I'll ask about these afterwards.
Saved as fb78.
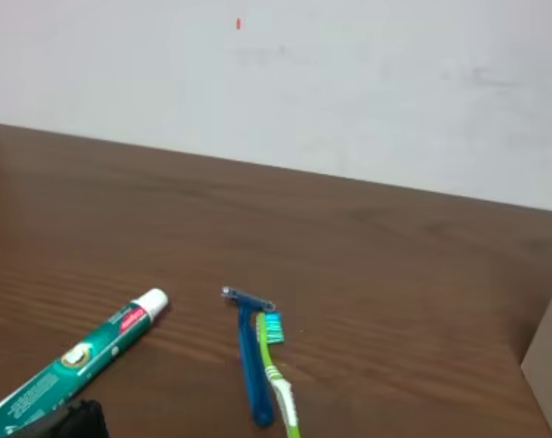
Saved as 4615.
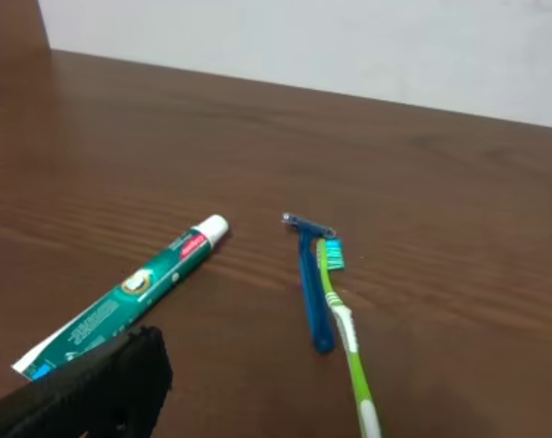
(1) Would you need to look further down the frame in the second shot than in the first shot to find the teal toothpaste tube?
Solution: no
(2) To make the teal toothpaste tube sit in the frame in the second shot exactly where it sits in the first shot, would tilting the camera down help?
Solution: no
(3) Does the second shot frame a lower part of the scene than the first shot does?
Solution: yes
